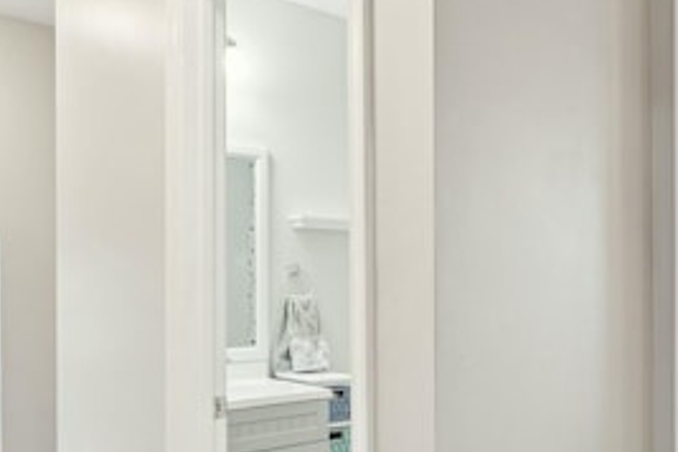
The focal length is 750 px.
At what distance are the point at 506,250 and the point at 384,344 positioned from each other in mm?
292

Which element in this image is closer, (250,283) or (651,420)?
(651,420)

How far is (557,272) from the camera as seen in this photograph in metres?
1.49

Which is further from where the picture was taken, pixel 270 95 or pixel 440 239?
pixel 270 95

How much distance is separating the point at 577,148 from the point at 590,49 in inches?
8.8

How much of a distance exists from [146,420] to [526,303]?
1.28 m

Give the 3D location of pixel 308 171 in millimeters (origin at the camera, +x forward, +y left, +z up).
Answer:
(3731, 123, 254)

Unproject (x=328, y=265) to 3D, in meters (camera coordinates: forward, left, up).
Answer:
(3.70, 0.03, -0.20)

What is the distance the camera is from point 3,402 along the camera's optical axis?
12.1ft

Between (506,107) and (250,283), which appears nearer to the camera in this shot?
(506,107)

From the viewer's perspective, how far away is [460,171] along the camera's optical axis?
1.35 metres

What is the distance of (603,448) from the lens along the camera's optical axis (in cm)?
154

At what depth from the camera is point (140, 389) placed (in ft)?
7.45

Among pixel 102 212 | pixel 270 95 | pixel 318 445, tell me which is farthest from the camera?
pixel 270 95

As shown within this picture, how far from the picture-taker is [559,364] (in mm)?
1474

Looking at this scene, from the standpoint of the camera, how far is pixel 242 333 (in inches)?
135

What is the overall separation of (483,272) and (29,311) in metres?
2.93

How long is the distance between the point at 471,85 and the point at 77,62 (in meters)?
1.77

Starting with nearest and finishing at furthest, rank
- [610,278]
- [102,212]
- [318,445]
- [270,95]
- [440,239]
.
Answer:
1. [440,239]
2. [610,278]
3. [102,212]
4. [318,445]
5. [270,95]

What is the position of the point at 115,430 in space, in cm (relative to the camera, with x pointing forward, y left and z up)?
(240, 66, -63)

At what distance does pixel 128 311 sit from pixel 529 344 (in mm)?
1361

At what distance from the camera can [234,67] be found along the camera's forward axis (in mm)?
3513

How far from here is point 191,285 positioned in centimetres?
208
